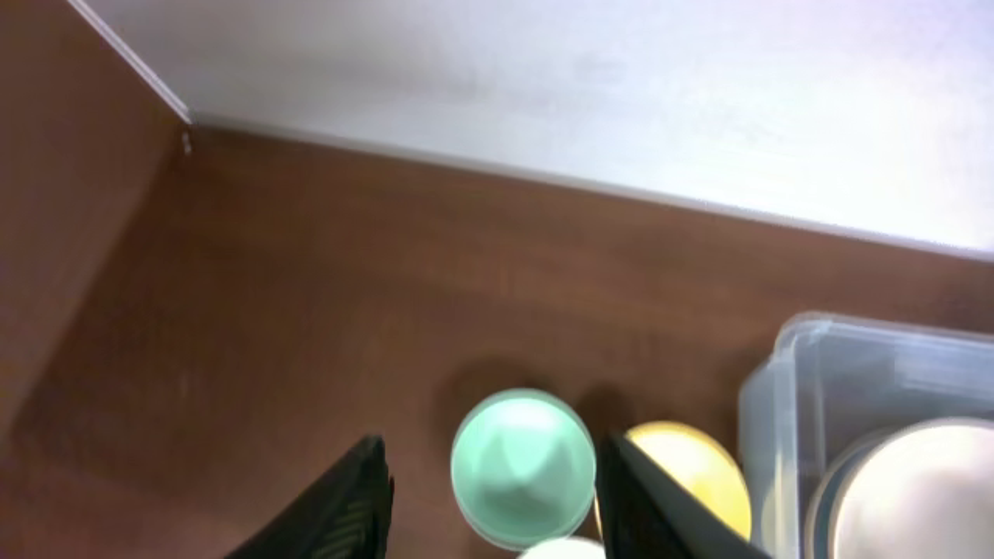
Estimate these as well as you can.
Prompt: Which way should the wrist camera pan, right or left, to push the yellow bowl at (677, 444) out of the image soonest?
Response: left

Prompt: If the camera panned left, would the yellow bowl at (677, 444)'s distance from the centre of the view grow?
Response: yes

